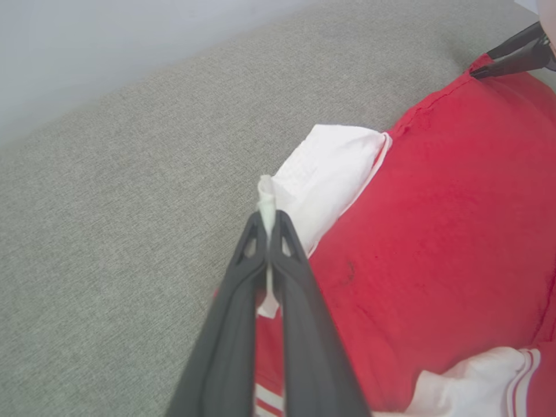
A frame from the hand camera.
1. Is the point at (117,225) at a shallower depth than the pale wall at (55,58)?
yes
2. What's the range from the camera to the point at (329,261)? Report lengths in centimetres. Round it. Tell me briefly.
Somewhere near 21 cm.
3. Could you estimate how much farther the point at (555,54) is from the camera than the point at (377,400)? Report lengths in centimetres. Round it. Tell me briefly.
The gap is 7 cm.
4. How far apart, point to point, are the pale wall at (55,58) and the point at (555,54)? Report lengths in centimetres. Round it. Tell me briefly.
It's about 60 cm.
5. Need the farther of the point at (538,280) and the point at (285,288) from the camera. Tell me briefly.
The point at (538,280) is further away.
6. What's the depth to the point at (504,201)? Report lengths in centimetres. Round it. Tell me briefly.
The point at (504,201) sits about 25 cm away.
